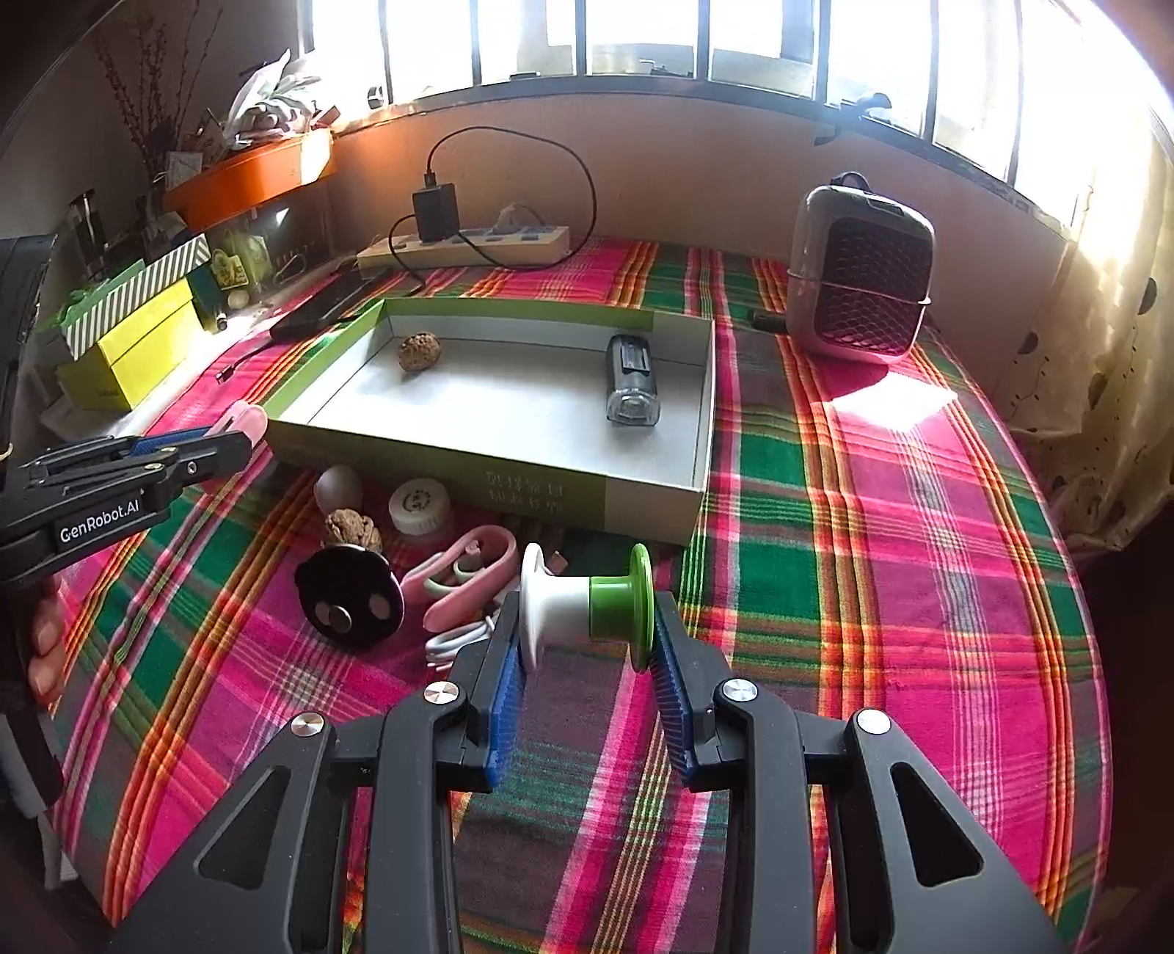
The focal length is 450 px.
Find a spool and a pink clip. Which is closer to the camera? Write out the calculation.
Spool: pixel (564, 610), depth ≈ 9.9 cm
Pink clip: pixel (462, 601), depth ≈ 15.5 cm
Comparison: 9.9 < 15.5
Closer to the camera: spool
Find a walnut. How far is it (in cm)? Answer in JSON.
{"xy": [344, 525], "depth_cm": 16.1}
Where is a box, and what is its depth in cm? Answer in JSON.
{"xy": [507, 422], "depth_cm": 24.3}
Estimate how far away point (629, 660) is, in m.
0.15
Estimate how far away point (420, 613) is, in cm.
16.6
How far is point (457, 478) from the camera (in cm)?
19.1
